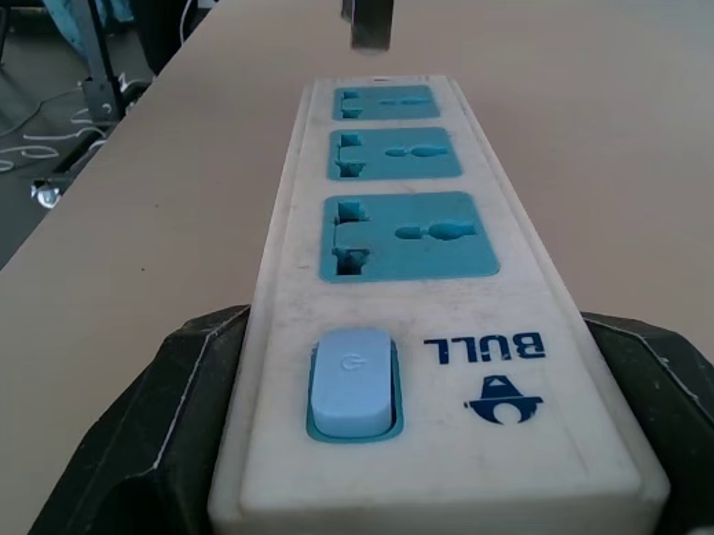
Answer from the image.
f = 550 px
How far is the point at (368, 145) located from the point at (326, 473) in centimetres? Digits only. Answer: 10.2
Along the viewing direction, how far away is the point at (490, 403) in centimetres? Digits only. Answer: 7.1
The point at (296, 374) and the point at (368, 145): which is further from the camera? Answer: point at (368, 145)
